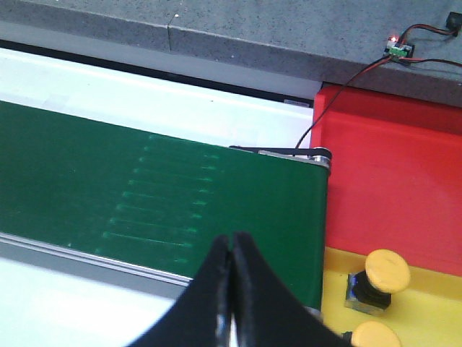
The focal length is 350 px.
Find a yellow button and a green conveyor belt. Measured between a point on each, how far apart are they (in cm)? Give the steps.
Yellow button: at (371, 334), depth ≈ 27.3 cm
Green conveyor belt: at (137, 196), depth ≈ 34.5 cm
Gap in the image plane ≈ 22.0 cm
Depth gap = 34.5 - 27.3 = 7.2 cm
Total distance = √(gap in the image plane² + depth gap²) = √(22.0² + 7.2²) = 23.1 cm
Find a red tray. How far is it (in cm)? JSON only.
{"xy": [395, 195], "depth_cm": 44.4}
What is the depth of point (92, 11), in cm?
48.5
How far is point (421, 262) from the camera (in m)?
0.359
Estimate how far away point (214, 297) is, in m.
0.077
